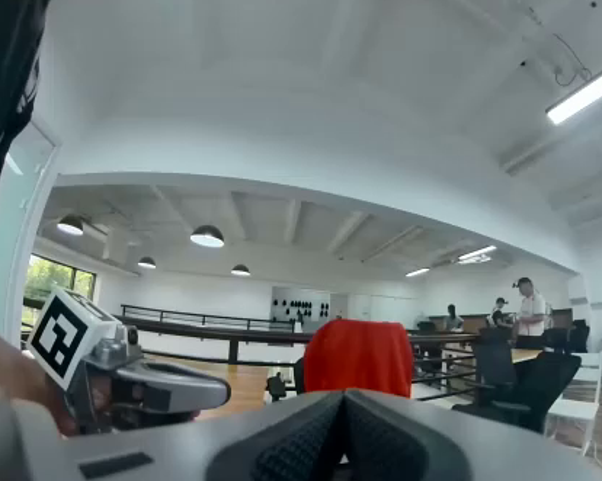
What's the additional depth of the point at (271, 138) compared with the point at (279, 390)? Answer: 115 cm
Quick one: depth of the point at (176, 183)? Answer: 201 cm
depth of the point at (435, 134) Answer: 259 cm
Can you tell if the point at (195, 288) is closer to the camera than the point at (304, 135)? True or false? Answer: false
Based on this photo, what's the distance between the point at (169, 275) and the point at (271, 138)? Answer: 686 cm
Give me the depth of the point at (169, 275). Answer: 715 cm
